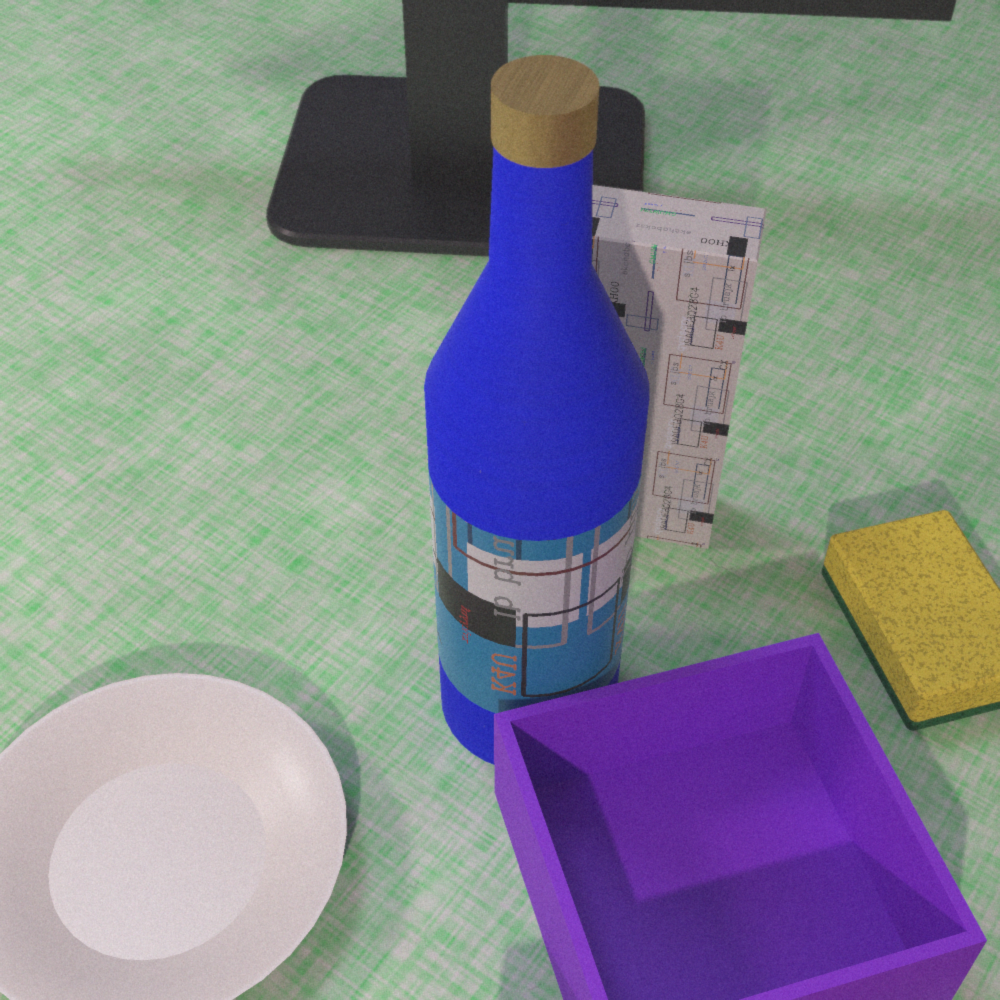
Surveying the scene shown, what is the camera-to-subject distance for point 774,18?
989 mm

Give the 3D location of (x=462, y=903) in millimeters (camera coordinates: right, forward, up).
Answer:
(-15, 553, -157)

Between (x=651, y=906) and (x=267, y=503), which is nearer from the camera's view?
(x=651, y=906)

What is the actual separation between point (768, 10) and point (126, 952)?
57.5cm

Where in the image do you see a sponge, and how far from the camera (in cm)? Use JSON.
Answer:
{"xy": [921, 615], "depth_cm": 61.1}

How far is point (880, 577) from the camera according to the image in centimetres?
62.5

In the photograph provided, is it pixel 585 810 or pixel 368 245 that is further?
pixel 368 245

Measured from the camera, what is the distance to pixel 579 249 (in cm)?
42.1

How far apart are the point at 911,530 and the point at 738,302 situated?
0.510 feet

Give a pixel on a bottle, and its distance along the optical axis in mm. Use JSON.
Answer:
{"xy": [534, 427], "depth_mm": 447}

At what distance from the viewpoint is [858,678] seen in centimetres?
62.3

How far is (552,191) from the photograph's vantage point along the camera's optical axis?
15.79 inches

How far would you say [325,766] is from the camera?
0.569m

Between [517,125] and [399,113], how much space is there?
531 millimetres

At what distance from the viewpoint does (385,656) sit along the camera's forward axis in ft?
2.069

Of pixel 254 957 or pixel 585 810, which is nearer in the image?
pixel 254 957

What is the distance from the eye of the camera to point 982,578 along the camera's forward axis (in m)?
0.625

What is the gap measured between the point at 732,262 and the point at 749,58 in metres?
0.466

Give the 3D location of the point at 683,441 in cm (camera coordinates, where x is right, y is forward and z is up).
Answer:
(8.0, 62.2, 2.6)
